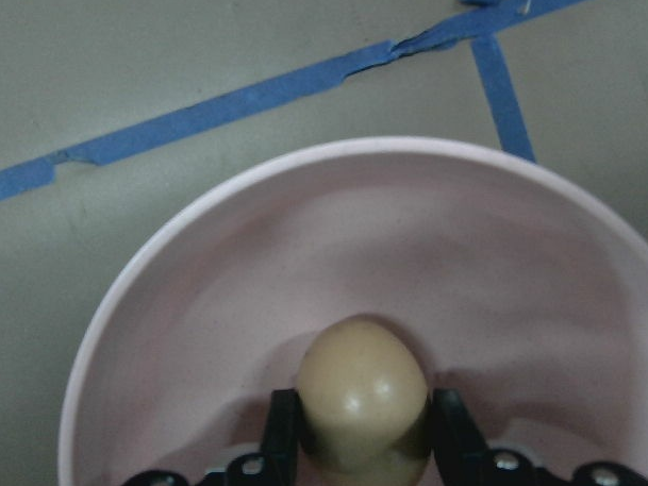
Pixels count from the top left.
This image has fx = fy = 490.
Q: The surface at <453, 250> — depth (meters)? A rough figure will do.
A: 0.15 meters
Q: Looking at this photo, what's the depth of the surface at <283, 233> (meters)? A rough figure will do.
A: 0.15 meters
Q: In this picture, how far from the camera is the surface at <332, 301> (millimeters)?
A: 167 millimeters
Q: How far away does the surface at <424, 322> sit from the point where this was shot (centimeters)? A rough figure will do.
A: 17 centimeters
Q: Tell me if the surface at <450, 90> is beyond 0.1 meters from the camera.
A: Yes
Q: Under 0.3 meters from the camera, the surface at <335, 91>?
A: Yes
